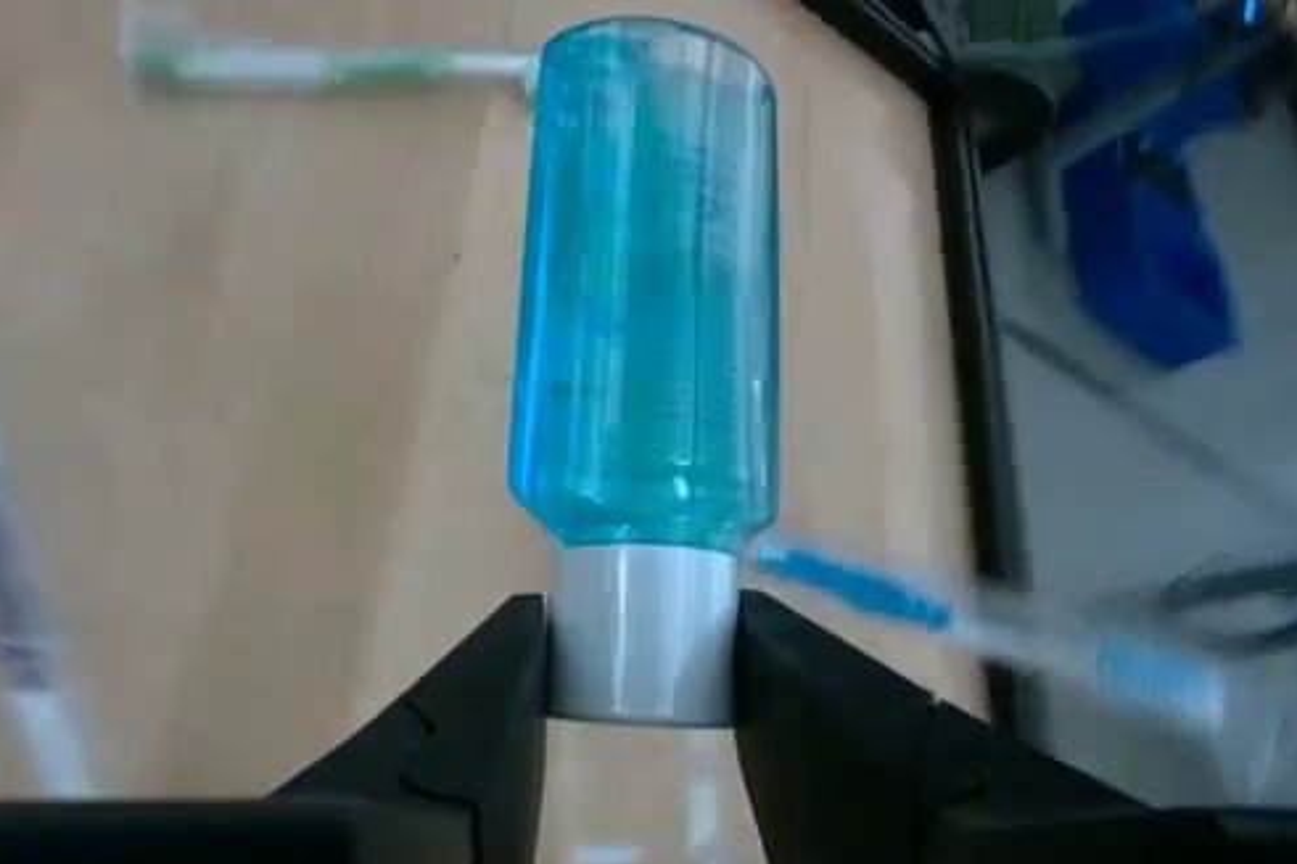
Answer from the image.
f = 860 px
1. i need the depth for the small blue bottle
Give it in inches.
The small blue bottle sits about 3.7 inches away.
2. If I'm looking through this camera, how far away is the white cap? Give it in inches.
Depth: 3.6 inches.
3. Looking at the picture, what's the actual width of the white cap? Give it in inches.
I'd put it at 0.8 inches.
